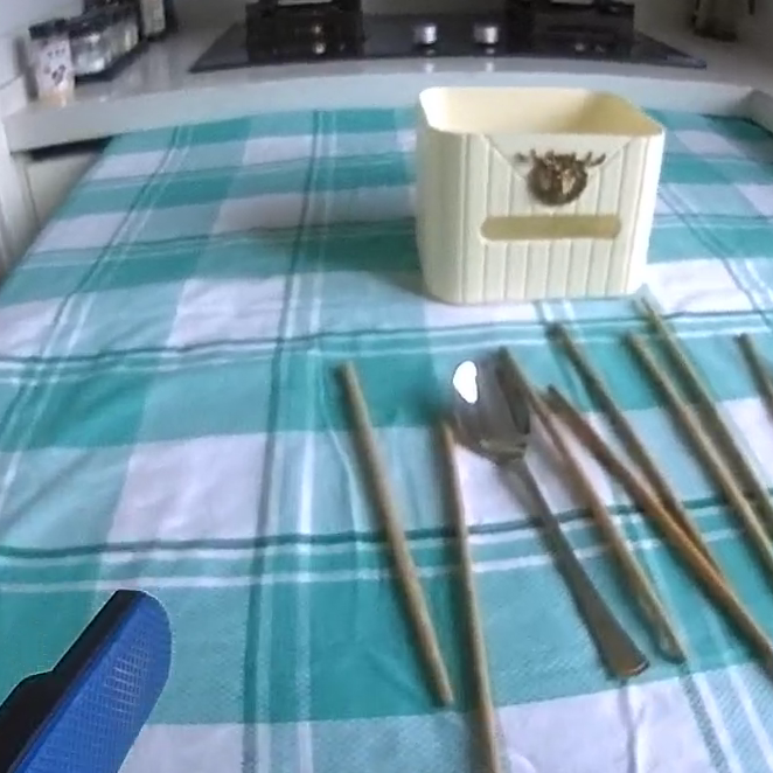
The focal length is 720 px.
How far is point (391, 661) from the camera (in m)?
0.28
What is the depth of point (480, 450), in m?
0.38
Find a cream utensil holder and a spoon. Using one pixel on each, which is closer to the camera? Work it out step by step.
Cream utensil holder: pixel (536, 186), depth ≈ 45.1 cm
Spoon: pixel (491, 412), depth ≈ 38.6 cm
Comparison: 38.6 < 45.1
Closer: spoon
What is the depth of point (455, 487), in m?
0.36
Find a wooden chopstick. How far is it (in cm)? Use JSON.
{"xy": [348, 375], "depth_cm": 42.6}
